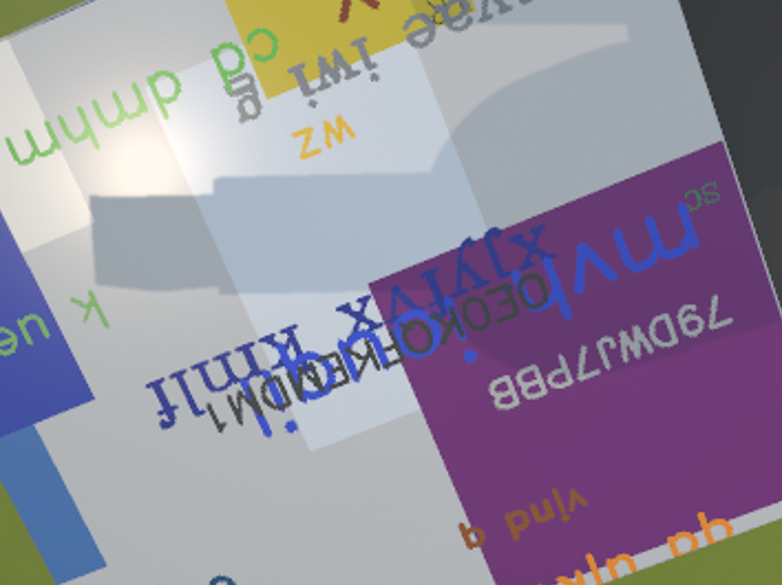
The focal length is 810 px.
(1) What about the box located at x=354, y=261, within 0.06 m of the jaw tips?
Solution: Nope
